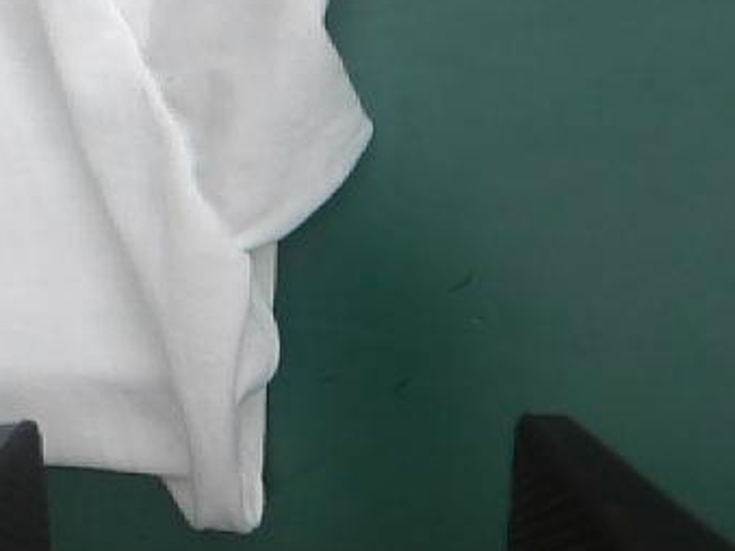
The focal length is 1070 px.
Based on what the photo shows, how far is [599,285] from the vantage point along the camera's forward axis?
292mm

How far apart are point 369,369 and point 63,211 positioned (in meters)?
0.093

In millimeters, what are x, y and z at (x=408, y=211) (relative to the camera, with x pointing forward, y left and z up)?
(290, -11, 17)

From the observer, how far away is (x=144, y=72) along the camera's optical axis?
27.9 centimetres

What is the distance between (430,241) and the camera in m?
0.290

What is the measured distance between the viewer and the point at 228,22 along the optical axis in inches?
11.03

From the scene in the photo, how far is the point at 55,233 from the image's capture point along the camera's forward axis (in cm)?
28.0

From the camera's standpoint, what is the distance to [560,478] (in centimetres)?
10.6

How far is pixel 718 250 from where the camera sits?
0.292 m

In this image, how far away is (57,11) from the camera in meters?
0.278

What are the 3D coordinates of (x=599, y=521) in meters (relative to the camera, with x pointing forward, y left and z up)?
(0.097, -0.020, -0.021)

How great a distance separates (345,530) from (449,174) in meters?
0.100

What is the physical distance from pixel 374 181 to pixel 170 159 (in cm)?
5.5

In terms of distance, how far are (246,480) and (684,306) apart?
0.124m

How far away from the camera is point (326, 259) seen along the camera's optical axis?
290mm

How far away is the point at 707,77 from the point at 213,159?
13.1cm

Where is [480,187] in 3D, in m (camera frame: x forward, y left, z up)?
(0.290, -0.030, 0.024)

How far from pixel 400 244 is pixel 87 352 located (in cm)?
8.9
